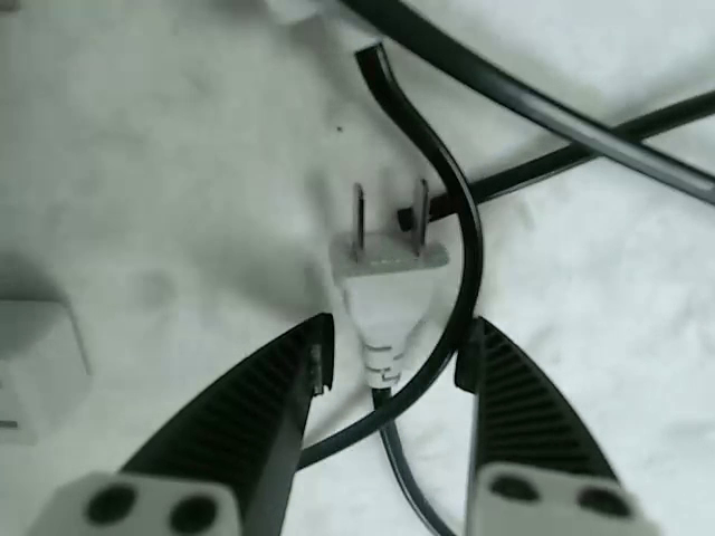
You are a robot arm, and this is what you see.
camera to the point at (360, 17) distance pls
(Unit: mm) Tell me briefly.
94 millimetres.
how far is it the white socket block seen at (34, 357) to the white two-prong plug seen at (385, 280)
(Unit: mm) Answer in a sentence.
That's roughly 80 millimetres.
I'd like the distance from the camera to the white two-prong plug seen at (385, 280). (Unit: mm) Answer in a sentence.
I'd say 105 millimetres.
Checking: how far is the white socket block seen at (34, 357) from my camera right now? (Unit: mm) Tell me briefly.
Approximately 113 millimetres.
